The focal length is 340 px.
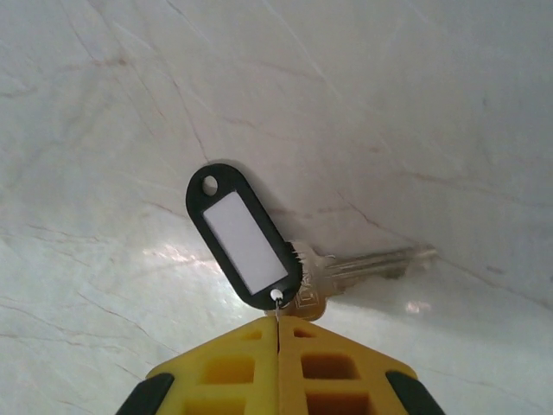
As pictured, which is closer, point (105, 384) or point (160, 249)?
point (160, 249)

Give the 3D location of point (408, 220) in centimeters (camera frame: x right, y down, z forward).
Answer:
(3.9, 0.3, 9.6)

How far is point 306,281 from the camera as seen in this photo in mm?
105

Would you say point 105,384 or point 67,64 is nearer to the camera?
point 67,64

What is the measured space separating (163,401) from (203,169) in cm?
6.6

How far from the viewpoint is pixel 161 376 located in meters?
0.063

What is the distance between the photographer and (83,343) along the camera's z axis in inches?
5.53

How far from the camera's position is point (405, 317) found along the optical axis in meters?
0.104

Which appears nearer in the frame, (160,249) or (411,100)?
(411,100)

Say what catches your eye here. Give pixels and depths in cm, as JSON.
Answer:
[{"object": "silver key", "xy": [350, 268], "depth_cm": 10.4}, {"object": "black oval tag", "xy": [243, 238], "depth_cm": 10.4}]

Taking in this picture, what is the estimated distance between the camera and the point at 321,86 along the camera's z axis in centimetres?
9.2

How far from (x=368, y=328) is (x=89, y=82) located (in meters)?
0.119

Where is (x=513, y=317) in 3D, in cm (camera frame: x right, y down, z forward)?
(6.9, 3.1, 9.6)

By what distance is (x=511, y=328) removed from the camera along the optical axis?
0.097 meters

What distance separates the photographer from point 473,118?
8.6cm

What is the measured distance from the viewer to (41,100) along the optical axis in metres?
0.114

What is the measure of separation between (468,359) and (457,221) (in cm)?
4.4
